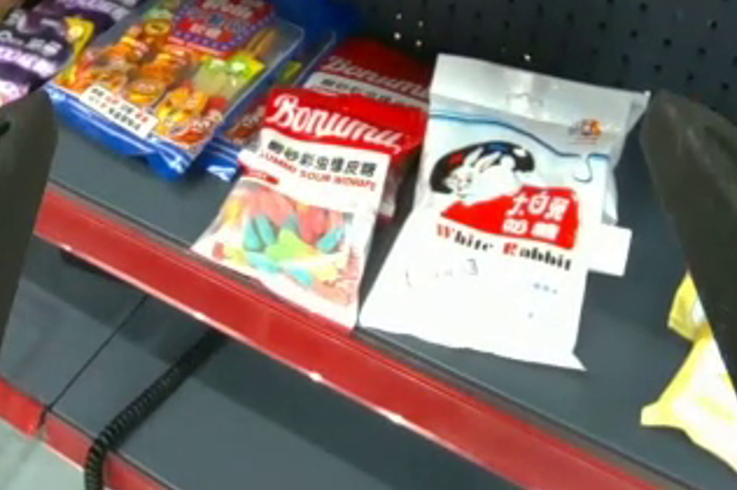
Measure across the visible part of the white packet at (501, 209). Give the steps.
Real span ≈ 12.3 cm
Edge pixels: (416, 189), (598, 232)
Apparent span = √((598 − 416)² + (232 − 189)²) = 187 px
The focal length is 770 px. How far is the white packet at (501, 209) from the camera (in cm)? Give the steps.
Distance from the camera = focal length × real span / apparent span = 770 × 12.3 / 187 = 50.6 cm
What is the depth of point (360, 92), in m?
0.639
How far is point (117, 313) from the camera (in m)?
0.970
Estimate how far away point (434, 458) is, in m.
0.849
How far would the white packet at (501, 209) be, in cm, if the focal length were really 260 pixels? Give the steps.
Distance from the camera = focal length × real span / apparent span = 260 × 12.3 / 187 = 17.1 cm
